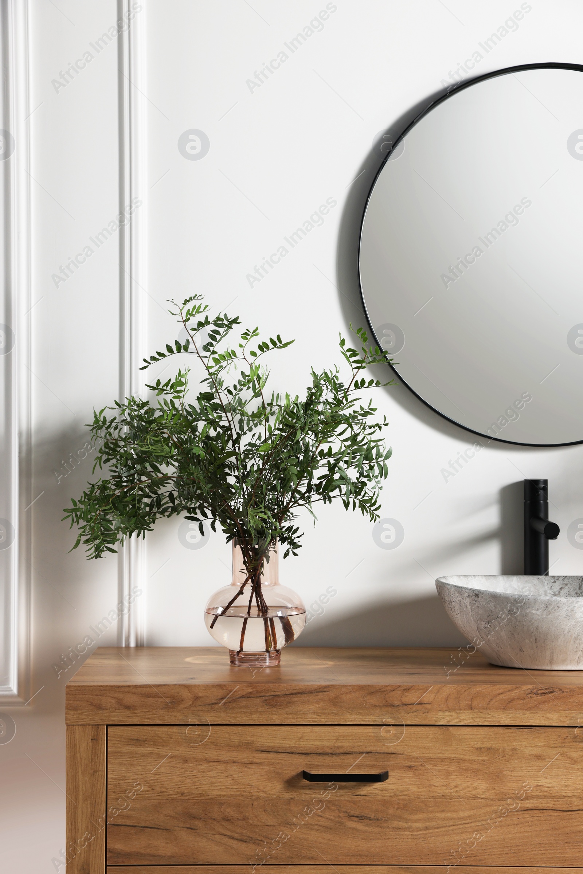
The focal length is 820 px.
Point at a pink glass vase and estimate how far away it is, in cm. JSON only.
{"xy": [253, 620], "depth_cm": 141.1}
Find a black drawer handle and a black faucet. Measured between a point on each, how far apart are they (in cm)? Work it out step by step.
Black drawer handle: pixel (345, 777), depth ≈ 128.0 cm
Black faucet: pixel (537, 528), depth ≈ 156.3 cm
Gap in the image plane ≈ 52.5 cm
Depth gap = 156.3 − 128.0 = 28.3 cm
Straight-line distance = √(gap in the image plane² + depth gap²) = √(52.5² + 28.3²) = 59.6 cm
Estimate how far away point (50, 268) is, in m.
1.67
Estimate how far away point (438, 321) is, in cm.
169.1
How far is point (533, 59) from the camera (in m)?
1.72
